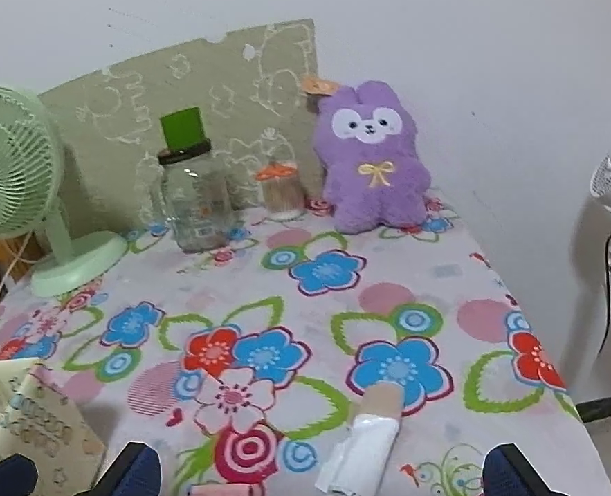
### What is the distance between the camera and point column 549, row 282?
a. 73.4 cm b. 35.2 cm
a.

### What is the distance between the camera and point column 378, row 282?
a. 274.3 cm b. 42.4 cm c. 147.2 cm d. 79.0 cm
b.

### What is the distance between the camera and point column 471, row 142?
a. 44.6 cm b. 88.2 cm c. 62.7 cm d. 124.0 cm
c.

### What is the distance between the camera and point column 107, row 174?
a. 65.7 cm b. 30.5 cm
a.

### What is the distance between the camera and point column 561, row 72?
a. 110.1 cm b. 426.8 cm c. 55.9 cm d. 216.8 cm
c.

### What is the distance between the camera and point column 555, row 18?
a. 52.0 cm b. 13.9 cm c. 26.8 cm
a.

